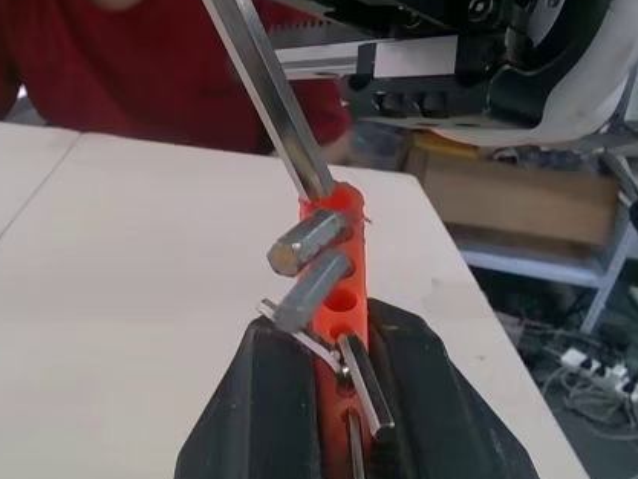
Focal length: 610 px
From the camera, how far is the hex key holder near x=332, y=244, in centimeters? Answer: 8.7 centimeters
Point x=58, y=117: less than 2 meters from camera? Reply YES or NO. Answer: YES
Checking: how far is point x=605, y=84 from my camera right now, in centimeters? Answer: 13.7 centimeters
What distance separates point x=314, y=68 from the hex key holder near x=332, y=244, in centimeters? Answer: 6.3 centimeters
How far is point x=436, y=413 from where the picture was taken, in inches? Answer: 2.7 inches
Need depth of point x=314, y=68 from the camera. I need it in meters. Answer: 0.136 meters
